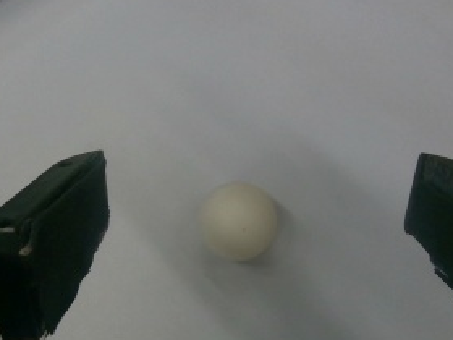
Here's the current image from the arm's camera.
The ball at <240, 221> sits seventeen centimetres from the camera.
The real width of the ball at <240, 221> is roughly four centimetres.
